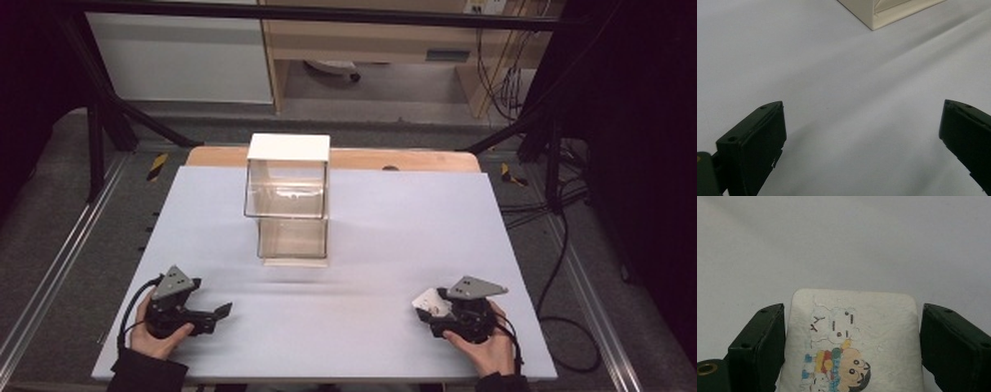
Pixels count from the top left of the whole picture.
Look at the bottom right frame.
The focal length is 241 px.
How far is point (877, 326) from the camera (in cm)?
9.2
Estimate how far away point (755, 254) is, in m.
0.165
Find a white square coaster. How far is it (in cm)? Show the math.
Location: (856, 337)
Edges: (785, 353), (920, 363)
Span in the image = sqrt((920 - 785)**2 + (363 - 353)**2) = 135 px
Real span ~ 5.0 cm
Depth = focal length * real span / span in the image = 241 * 5.0 / 135 = 8.9 cm
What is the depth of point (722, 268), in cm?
15.9
